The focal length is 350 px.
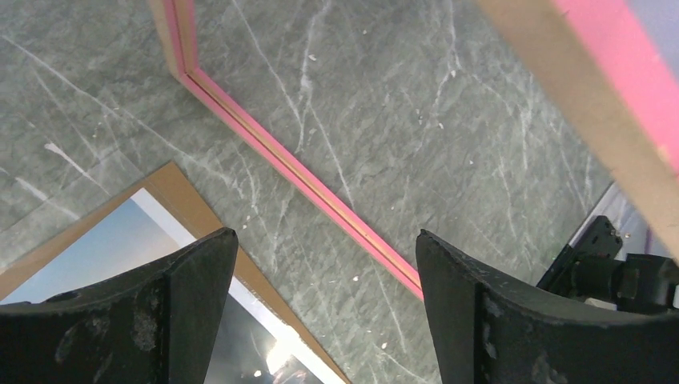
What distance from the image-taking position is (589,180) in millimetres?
547

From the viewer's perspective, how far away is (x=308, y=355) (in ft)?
1.297

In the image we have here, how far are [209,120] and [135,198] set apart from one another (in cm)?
10.7

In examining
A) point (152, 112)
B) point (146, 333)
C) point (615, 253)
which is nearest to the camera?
point (146, 333)

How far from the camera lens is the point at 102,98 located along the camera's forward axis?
1.088 ft

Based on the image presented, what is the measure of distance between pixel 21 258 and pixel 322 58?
0.359 meters

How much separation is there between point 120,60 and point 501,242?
513 mm

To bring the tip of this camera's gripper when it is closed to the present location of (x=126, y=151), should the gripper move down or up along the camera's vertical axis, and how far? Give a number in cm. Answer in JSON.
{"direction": "up", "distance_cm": 6.0}

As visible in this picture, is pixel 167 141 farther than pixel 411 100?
No

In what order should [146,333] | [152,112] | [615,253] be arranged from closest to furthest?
[146,333] < [152,112] < [615,253]

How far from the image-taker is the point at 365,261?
421mm

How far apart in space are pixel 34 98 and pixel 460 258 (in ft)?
1.295

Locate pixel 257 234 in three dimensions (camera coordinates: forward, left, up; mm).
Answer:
(380, 89, -44)

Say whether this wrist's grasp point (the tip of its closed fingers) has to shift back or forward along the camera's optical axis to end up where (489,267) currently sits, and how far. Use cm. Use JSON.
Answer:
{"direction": "back", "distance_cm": 4.8}

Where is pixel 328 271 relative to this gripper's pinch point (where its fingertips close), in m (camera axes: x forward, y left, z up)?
(0.257, 0.006, -0.073)

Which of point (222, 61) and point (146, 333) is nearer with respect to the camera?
point (146, 333)

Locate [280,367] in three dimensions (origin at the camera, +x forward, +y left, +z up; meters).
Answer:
(0.385, 0.065, -0.194)

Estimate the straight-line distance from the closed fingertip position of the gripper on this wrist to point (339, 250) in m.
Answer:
0.266

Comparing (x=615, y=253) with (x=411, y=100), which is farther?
(x=615, y=253)

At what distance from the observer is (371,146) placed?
42.4 cm

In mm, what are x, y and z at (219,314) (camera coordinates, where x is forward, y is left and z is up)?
(131, 45, -46)

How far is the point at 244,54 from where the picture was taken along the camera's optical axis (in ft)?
1.232

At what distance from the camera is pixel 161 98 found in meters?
0.349

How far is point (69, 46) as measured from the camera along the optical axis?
323 millimetres

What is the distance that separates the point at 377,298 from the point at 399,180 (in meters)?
0.150

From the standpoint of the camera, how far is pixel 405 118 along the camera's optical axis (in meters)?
0.440

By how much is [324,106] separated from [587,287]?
0.457 meters
